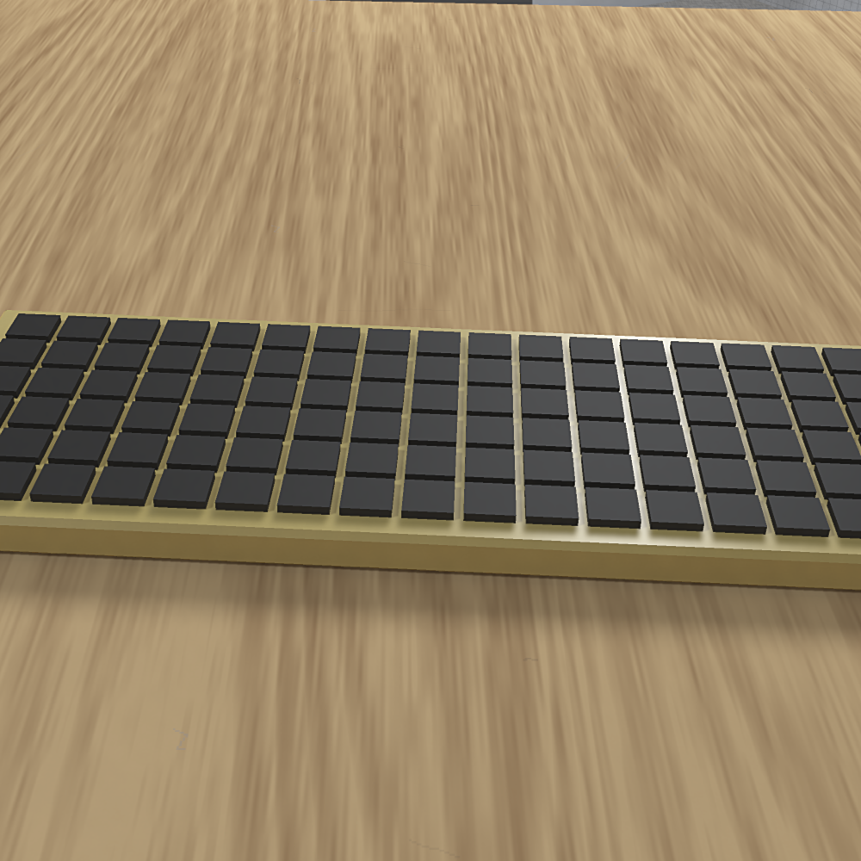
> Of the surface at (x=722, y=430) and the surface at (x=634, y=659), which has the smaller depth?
The surface at (x=634, y=659)
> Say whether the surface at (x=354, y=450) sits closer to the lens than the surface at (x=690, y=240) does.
Yep
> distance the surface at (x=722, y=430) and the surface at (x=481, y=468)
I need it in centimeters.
8.6 cm
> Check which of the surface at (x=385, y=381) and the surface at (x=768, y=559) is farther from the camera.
The surface at (x=385, y=381)
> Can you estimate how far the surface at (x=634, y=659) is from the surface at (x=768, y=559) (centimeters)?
5.4 cm
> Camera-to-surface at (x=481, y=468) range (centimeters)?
40.1 cm
